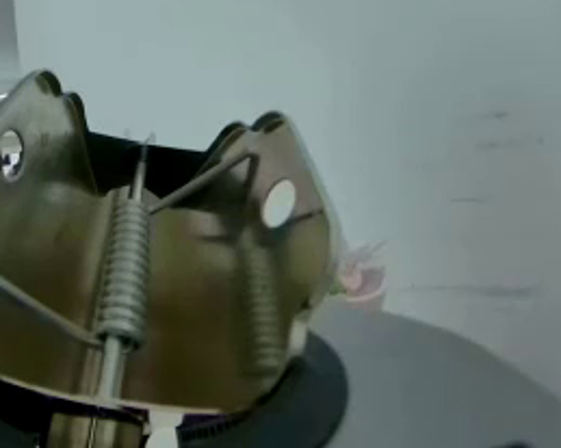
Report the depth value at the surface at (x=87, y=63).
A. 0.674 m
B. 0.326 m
A
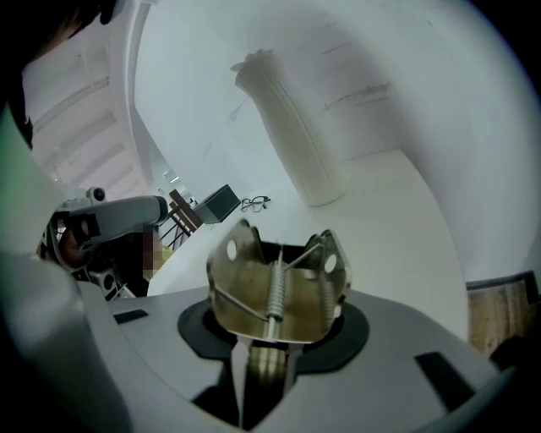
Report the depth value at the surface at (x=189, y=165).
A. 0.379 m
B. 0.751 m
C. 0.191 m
B
